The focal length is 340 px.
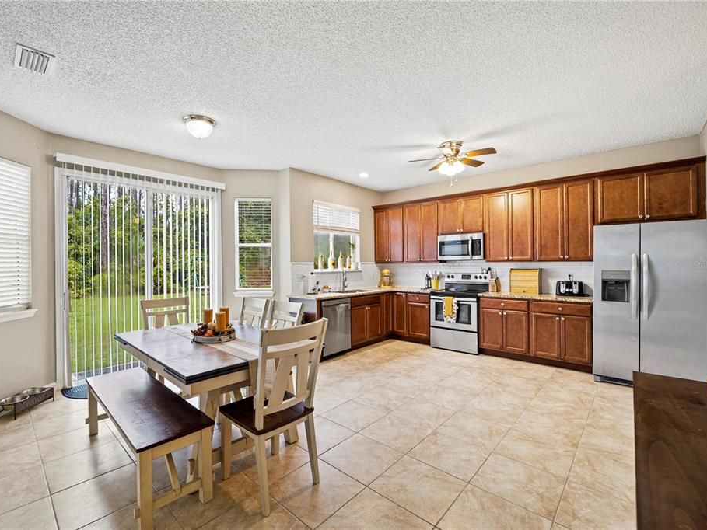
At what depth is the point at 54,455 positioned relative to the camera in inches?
93.7

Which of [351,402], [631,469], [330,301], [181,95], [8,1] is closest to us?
[8,1]

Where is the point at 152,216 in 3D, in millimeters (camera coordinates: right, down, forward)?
(-2536, -612, 4220)

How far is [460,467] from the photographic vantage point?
2.36m

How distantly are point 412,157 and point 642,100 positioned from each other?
89.9 inches

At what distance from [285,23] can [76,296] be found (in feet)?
11.7

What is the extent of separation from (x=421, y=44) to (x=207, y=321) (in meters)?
2.61

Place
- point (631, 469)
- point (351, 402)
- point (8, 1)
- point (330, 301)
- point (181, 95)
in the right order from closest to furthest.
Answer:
point (8, 1)
point (631, 469)
point (181, 95)
point (351, 402)
point (330, 301)

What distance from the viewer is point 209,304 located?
4770 millimetres

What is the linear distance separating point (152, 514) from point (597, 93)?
4262 mm

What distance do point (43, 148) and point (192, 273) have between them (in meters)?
2.03

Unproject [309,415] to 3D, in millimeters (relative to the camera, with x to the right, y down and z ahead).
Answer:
(-288, 961, 2183)

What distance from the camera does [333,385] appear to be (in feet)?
12.6

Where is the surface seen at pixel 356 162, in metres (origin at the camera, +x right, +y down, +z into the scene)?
(0.03, -1.43, 4.79)

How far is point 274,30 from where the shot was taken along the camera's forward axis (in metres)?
2.04

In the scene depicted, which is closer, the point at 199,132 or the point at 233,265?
the point at 199,132

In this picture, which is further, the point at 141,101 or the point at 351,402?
the point at 351,402

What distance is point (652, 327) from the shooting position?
378 cm

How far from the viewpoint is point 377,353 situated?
517 cm

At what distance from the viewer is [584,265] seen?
4863 millimetres

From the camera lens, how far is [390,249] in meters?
6.51

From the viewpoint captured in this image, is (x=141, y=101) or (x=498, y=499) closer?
(x=498, y=499)

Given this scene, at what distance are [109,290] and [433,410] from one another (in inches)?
148
